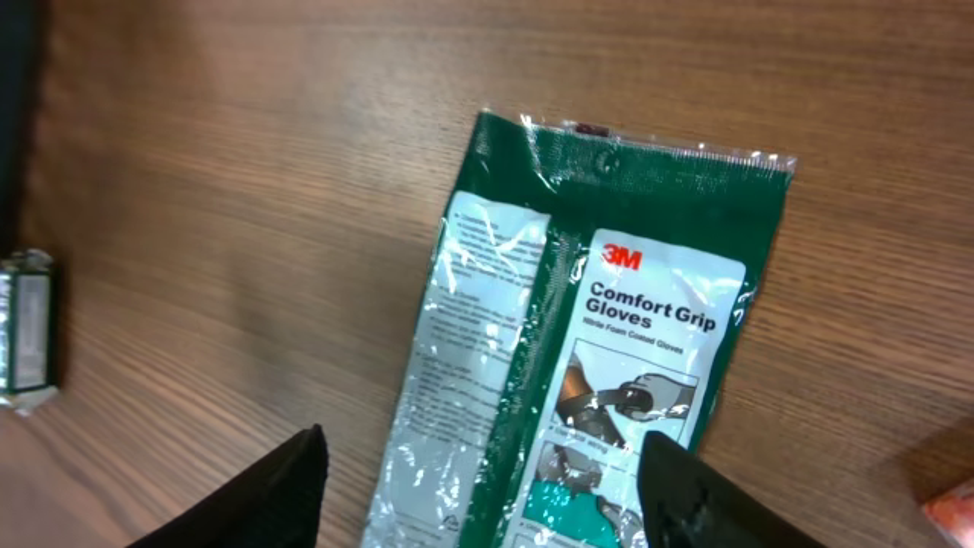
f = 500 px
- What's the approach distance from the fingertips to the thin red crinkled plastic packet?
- 46 mm
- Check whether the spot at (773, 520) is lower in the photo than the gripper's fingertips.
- yep
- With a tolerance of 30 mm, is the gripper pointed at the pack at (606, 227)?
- nope
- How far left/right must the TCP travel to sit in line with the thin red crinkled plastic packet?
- 155 mm right
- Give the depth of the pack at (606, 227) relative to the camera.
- 212 mm
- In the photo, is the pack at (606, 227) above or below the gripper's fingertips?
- above
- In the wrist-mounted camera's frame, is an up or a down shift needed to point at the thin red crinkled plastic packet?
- down
